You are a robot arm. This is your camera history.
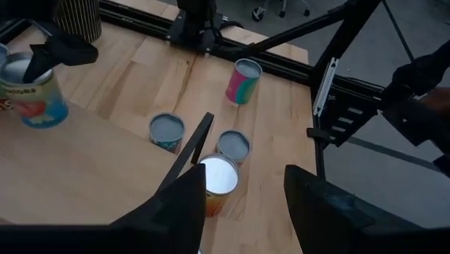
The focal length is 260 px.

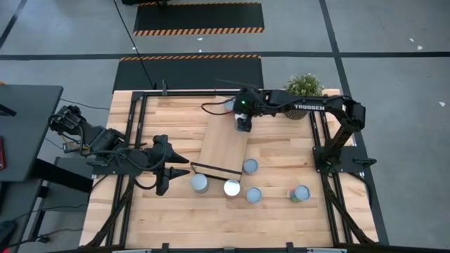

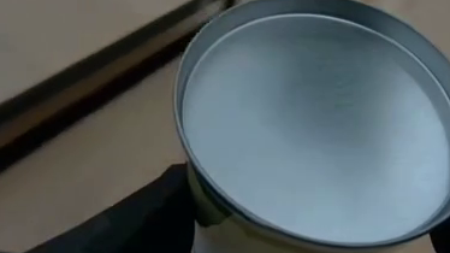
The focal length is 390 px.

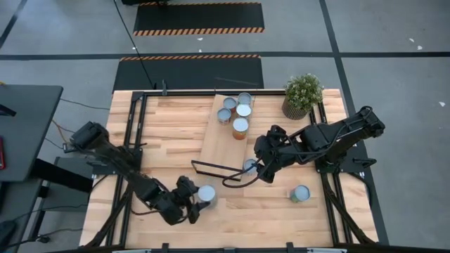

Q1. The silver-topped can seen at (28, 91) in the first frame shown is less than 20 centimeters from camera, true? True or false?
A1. False

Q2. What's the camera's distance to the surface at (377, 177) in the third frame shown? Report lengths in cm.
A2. Roughly 7.8 centimeters.

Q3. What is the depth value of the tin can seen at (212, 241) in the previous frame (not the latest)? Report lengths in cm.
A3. About 10.0 centimeters from the camera.

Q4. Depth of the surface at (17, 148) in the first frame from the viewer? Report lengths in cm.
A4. I'd estimate 38.4 centimeters.

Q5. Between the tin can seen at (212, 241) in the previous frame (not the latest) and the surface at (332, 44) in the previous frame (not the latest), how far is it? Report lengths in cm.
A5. The distance is about 5.8 centimeters.

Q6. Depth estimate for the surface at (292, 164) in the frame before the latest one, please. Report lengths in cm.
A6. 8.1 centimeters or so.

